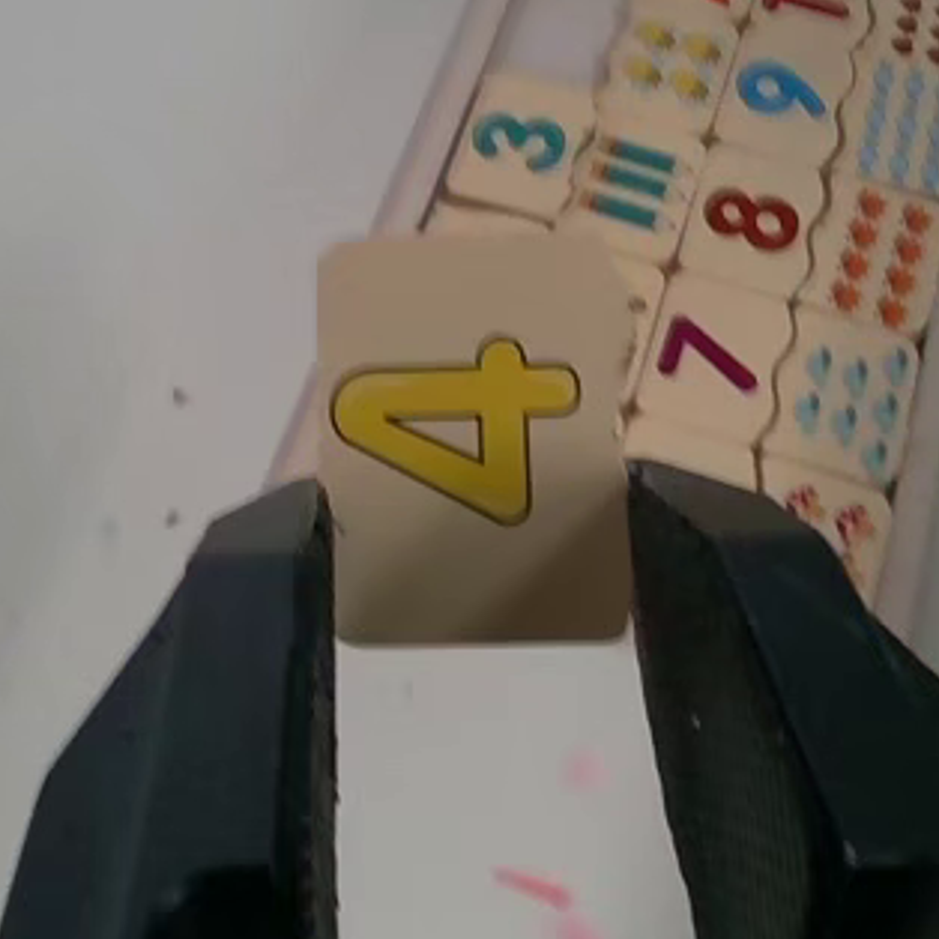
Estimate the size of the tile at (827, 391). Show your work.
Real span ≈ 2.9 cm
Opposite edges: (775, 375), (907, 416)
Apparent span = √((907 - 775)² + (416 - 375)²) = 138 px
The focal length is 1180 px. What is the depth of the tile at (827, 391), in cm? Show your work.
Distance = focal length × real span / apparent span = 1180 × 2.9 / 138 = 24.8 cm
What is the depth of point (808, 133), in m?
0.27
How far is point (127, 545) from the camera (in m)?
0.24
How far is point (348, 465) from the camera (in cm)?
10.0
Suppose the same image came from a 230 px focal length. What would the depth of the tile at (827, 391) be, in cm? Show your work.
Distance = focal length × real span / apparent span = 230 × 2.9 / 138 = 4.8 cm
